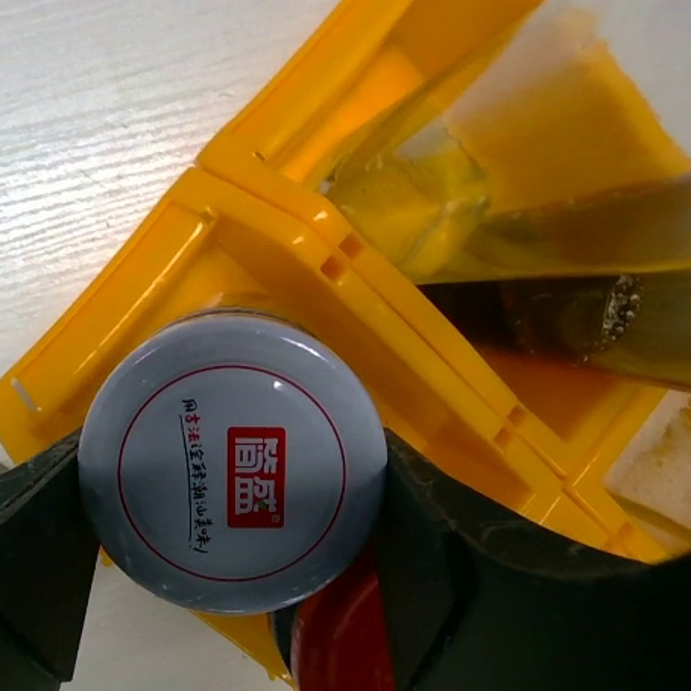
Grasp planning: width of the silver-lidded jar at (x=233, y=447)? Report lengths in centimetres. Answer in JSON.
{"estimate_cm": 6.1}
